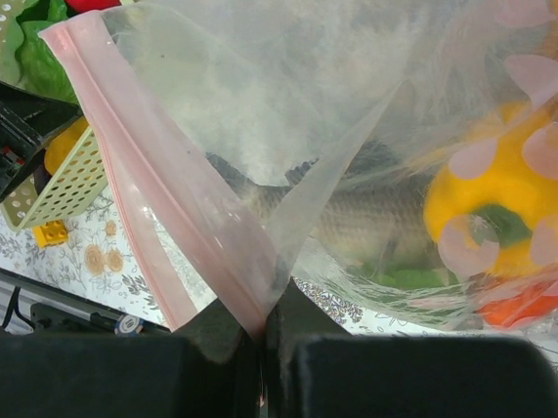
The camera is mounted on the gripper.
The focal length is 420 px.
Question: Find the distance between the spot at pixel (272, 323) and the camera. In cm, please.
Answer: 8.6 centimetres.

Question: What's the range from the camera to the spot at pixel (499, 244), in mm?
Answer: 215 millimetres.

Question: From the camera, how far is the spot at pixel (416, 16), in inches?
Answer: 11.8 inches.

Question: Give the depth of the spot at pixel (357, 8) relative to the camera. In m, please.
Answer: 0.317 metres.

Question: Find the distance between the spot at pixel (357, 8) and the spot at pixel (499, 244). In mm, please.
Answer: 204 millimetres.

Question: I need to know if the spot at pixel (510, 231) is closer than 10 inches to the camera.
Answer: Yes.

